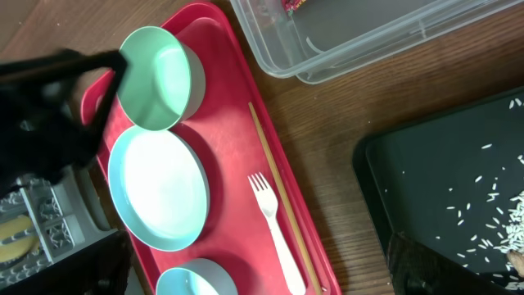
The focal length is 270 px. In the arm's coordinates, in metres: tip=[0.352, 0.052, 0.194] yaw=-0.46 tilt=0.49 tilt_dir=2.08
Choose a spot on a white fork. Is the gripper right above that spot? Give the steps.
White fork: pixel (264, 193)
Going straight down, the gripper lands at: (338, 152)
Gap right in the picture ≈ -0.080 m
Gap up in the picture ≈ -0.054 m
Picture right, in the arm's axes = (cos(yaw), sin(yaw)) = (cos(-0.46), sin(-0.46)) = (0.896, -0.444)
Picture up, in the arm's axes = (-sin(yaw), cos(yaw)) = (0.444, 0.896)
Move = gap right × picture right + gap up × picture up = -0.080 × (0.896, -0.444) + (-0.054) × (0.444, 0.896) = (-0.096, -0.013) m
Goal = tip + move = (0.352, 0.052) + (-0.096, -0.013) = (0.256, 0.039) m
Length of the move = √((-0.096)² + (-0.013)²) = 0.097 m
Lined up (within 0.02 m)? 0.097 ≥ 0.02, so no
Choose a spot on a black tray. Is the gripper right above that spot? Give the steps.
Black tray: pixel (424, 158)
Going straight down, the gripper lands at: (338, 152)
Gap right in the picture ≈ 0.079 m
Gap up in the picture ≈ 0.001 m
Picture right, in the arm's axes = (cos(yaw), sin(yaw)) = (cos(-0.46), sin(-0.46)) = (0.896, -0.444)
Picture up, in the arm's axes = (-sin(yaw), cos(yaw)) = (0.444, 0.896)
Move = gap right × picture right + gap up × picture up = 0.079 × (0.896, -0.444) + 0.001 × (0.444, 0.896) = (0.071, -0.034) m
Goal = tip + move = (0.352, 0.052) + (0.071, -0.034) = (0.423, 0.018) m
Length of the move = √(0.071² + (-0.034)²) = 0.079 m
Lined up (within 0.02 m)? 0.079 ≥ 0.02, so no
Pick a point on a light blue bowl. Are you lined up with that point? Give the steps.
Light blue bowl: pixel (159, 187)
Going straight down, the gripper lands at: (338, 152)
Gap right in the picture ≈ -0.248 m
Gap up in the picture ≈ -0.071 m
Picture right, in the arm's axes = (cos(yaw), sin(yaw)) = (cos(-0.46), sin(-0.46)) = (0.896, -0.444)
Picture up, in the arm's axes = (-sin(yaw), cos(yaw)) = (0.444, 0.896)
Move = gap right × picture right + gap up × picture up = -0.248 × (0.896, -0.444) + (-0.071) × (0.444, 0.896) = (-0.254, 0.046) m
Goal = tip + move = (0.352, 0.052) + (-0.254, 0.046) = (0.098, 0.098) m
Length of the move = √((-0.254)² + 0.046²) = 0.258 m
Lined up (within 0.02 m)? 0.258 ≥ 0.02, so no
